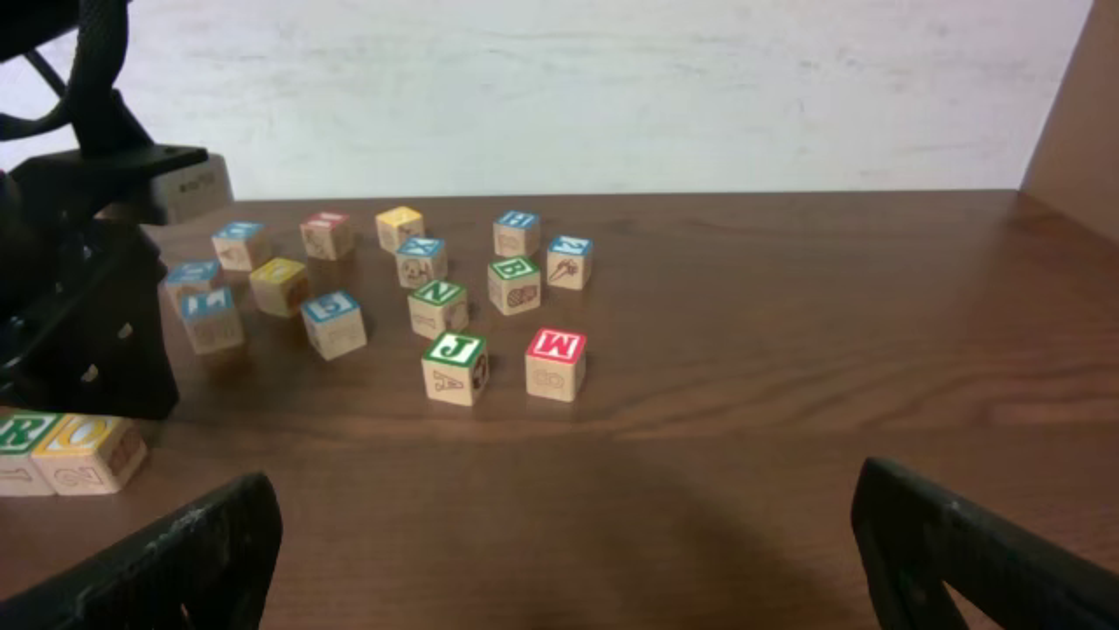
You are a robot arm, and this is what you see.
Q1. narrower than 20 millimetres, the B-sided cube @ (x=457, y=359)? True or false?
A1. False.

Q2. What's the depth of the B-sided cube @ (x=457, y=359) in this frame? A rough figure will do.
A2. About 327 millimetres.

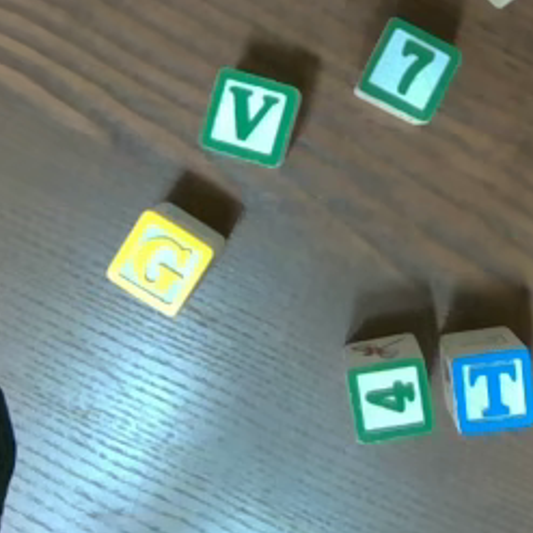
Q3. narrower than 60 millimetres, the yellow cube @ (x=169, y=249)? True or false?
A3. True.

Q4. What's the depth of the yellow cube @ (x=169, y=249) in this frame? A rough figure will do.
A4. About 256 millimetres.

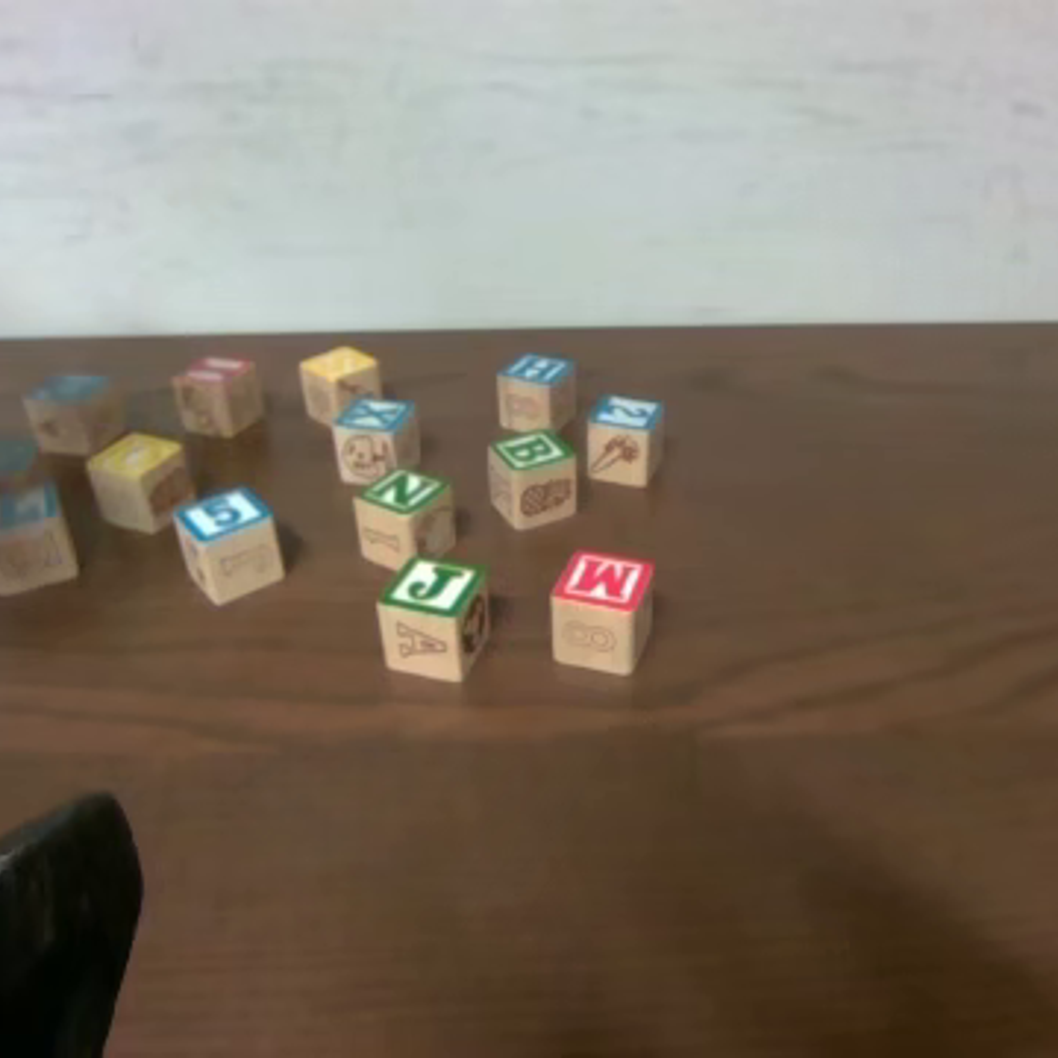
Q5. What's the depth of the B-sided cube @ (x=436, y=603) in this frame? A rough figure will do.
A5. About 328 millimetres.

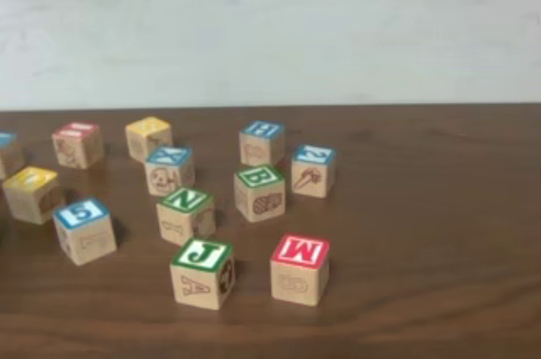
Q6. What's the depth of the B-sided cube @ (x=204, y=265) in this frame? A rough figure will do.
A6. About 327 millimetres.

